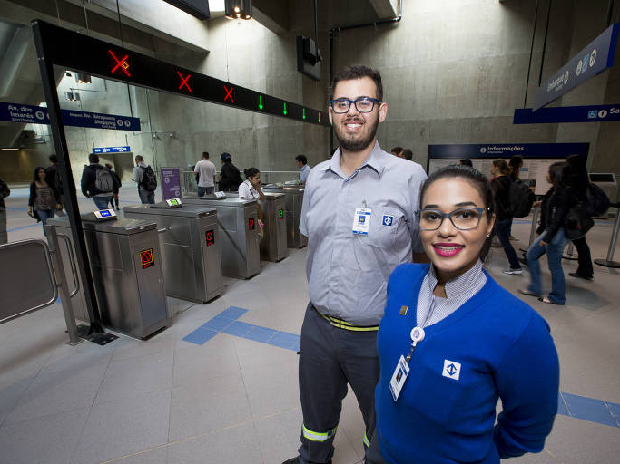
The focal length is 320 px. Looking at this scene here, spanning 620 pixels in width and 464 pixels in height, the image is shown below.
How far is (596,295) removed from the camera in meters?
3.63

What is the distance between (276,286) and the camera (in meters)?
4.09

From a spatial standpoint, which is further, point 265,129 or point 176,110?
point 176,110

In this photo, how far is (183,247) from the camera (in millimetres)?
3615

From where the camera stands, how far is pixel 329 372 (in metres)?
1.28

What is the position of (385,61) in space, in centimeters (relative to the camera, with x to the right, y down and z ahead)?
(220, -500, 935)

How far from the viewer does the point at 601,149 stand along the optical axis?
7.89 m

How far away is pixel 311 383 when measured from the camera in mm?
1312

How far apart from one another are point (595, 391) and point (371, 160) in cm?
240

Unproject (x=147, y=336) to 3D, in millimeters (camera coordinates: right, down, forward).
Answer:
(-1459, 942, 2927)

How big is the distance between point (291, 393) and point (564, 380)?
1.96 meters

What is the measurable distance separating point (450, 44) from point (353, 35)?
280cm

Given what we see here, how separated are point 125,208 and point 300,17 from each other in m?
9.04

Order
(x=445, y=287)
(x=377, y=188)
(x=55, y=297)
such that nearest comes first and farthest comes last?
(x=445, y=287) → (x=377, y=188) → (x=55, y=297)

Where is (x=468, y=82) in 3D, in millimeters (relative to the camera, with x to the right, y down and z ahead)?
(4285, -4029, 8569)

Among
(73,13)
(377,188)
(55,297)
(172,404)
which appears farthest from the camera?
(73,13)

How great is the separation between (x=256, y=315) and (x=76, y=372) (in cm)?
149

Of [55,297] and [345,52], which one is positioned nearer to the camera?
[55,297]

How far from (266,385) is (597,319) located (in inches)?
128

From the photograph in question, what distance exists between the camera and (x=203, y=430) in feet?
6.30

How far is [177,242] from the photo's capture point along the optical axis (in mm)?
3647

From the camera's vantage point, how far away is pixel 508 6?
311 inches

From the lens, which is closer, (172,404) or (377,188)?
(377,188)
